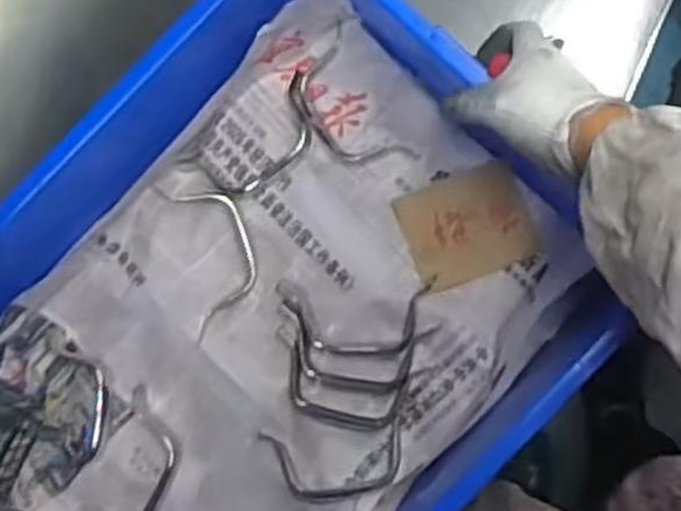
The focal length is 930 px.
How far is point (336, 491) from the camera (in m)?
0.70
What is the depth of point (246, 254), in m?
0.74
